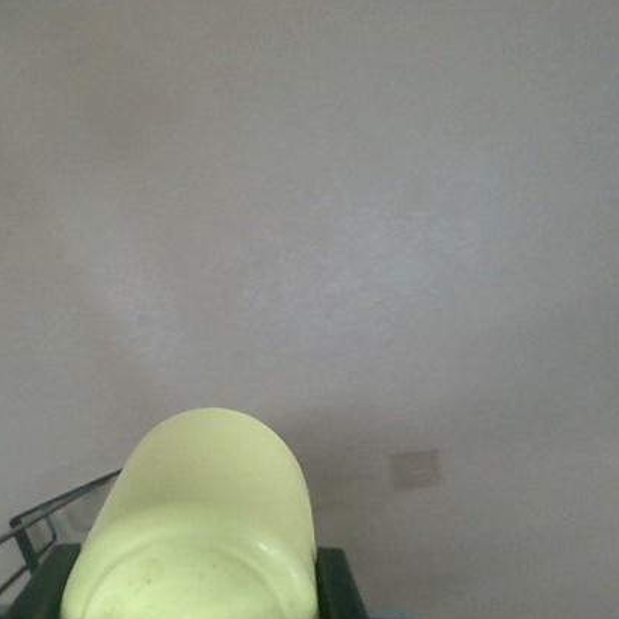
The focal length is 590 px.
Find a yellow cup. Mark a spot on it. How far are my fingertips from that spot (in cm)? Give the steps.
Where the fingertips would meet: at (202, 574), depth: about 16.4 cm
Yellow cup: at (192, 600), depth: about 12.1 cm
Ahead = object depth - fingertip depth = 12.1 - 16.4 = -4.3 cm
Right of the fingertips: about 0.1 cm
Down from the fingertips: about -1.0 cm
Total distance = sqrt(ahead^2 + right^2 + down^2) = sqrt((-4.3)^2 + 0.1^2 + (-1.0)^2) = 4.4 cm
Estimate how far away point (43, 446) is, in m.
0.41
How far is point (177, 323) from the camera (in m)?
0.39
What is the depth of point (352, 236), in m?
0.38
